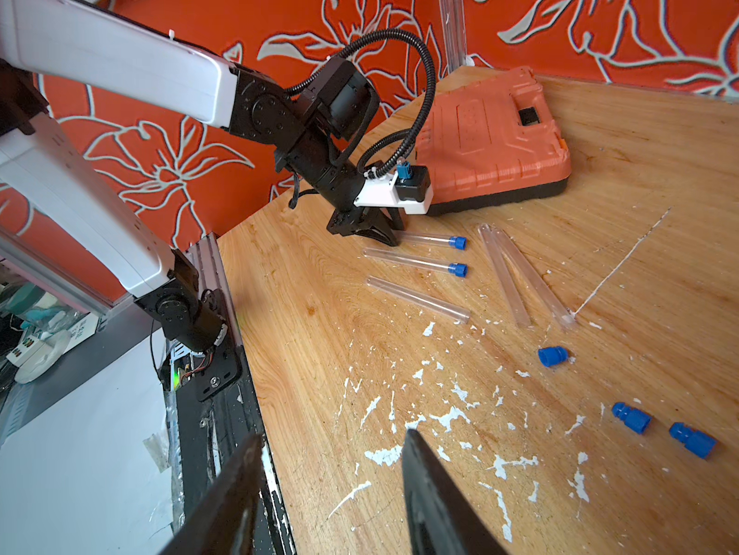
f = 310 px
Along the camera's viewing axis, the spot at pixel x=545, y=257 is 40.0 cm out.
The spot at pixel x=136, y=248 and the spot at pixel x=172, y=304 sit about 8.2 cm from each other.
Of the spot at pixel x=136, y=248 and the spot at pixel x=89, y=78, the one in front from the camera's view is the spot at pixel x=89, y=78.
The nearer to the camera, of the spot at pixel x=548, y=232 and the spot at pixel x=549, y=33, is the spot at pixel x=548, y=232.
In this image, the depth of the spot at pixel x=555, y=268 is roughly 38.7 cm.
